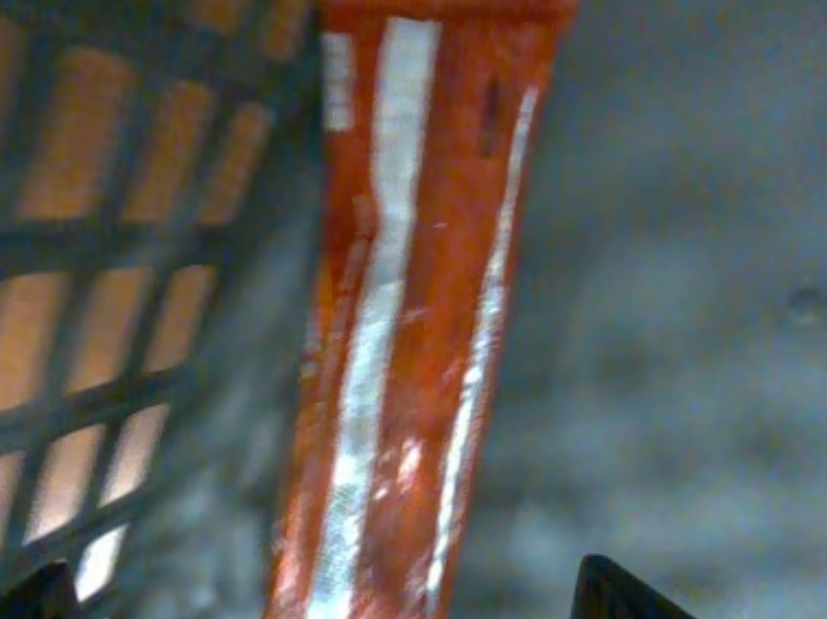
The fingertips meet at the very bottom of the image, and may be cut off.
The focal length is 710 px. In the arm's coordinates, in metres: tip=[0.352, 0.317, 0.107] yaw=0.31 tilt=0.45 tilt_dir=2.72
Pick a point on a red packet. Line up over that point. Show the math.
Red packet: at (443, 20)
Spot straight below the gripper: (425, 459)
Error right in the picture ≈ 0.001 m
Error up in the picture ≈ 0.091 m
Picture right, in the arm's axes = (cos(yaw), sin(yaw)) = (cos(0.31), sin(0.31)) = (0.952, 0.305)
Picture up, in the arm's axes = (-sin(yaw), cos(yaw)) = (-0.305, 0.952)
Move = error right × picture right + error up × picture up = 0.001 × (0.952, 0.305) + 0.091 × (-0.305, 0.952) = (-0.027, 0.087) m
Goal = tip + move = (0.352, 0.317) + (-0.027, 0.087) = (0.325, 0.404) m
Length of the move = √((-0.027)² + 0.087²) = 0.091 m
Lined up before moving (within 0.02 m)? 0.091 ≥ 0.02, so no
